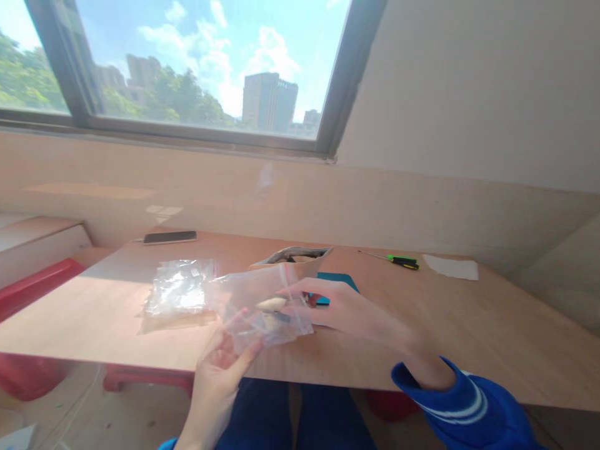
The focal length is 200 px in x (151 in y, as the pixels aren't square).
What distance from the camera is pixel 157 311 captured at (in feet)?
1.158

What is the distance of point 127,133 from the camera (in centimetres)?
52.6

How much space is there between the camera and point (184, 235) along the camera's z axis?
65.4 centimetres

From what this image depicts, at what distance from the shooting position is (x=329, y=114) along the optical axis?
55.1 cm

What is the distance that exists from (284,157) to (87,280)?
664 millimetres

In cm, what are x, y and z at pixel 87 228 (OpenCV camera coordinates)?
(-81.8, 1.7, 67.1)

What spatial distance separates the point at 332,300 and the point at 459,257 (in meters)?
0.791

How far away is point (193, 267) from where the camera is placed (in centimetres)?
46.2

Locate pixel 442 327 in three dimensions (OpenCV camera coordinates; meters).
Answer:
(0.304, 0.298, 0.473)

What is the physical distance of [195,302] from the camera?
1.261 ft

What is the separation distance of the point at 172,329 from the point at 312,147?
67.6cm

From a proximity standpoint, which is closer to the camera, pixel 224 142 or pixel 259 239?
pixel 224 142

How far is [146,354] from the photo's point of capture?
297mm

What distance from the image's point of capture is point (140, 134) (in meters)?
0.530

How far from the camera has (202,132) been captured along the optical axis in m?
0.539

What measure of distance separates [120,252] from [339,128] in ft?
2.587

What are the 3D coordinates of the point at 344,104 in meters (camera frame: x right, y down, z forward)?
(0.111, -0.410, 0.535)

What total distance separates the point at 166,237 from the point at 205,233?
12.6cm

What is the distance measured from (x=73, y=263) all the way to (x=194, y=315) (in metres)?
0.658
